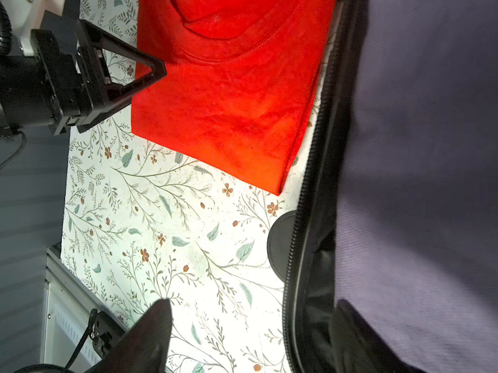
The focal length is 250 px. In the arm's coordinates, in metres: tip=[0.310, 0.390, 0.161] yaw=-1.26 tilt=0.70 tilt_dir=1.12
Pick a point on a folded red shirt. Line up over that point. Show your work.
Folded red shirt: pixel (236, 83)
Spot straight below the gripper: (288, 277)
Offset right in the image ≈ -0.092 m
Offset up in the image ≈ 0.133 m
Image right, in the arm's axes = (cos(yaw), sin(yaw)) = (cos(-1.26), sin(-1.26)) = (0.306, -0.952)
Image up, in the arm's axes = (-sin(yaw), cos(yaw)) = (0.952, 0.306)
Move = offset right * image right + offset up * image up = -0.092 * (0.306, -0.952) + 0.133 * (0.952, 0.306) = (0.098, 0.128) m
Goal = tip + move = (0.310, 0.390) + (0.098, 0.128) = (0.408, 0.518) m
Length of the move = sqrt(0.098^2 + 0.128^2) = 0.161 m
Lined up already (within 0.02 m)? 0.161 >= 0.02, so no
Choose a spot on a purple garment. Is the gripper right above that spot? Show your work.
Purple garment: pixel (484, 148)
Spot straight below the gripper: (288, 277)
Offset right in the image ≈ 0.080 m
Offset up in the image ≈ 0.060 m
Image right, in the arm's axes = (cos(yaw), sin(yaw)) = (cos(-1.26), sin(-1.26)) = (0.306, -0.952)
Image up, in the arm's axes = (-sin(yaw), cos(yaw)) = (0.952, 0.306)
Move = offset right * image right + offset up * image up = 0.080 * (0.306, -0.952) + 0.060 * (0.952, 0.306) = (0.082, -0.058) m
Goal = tip + move = (0.310, 0.390) + (0.082, -0.058) = (0.392, 0.332) m
Length of the move = sqrt(0.082^2 + (-0.058)^2) = 0.100 m
Lined up (within 0.02 m)? 0.100 >= 0.02, so no
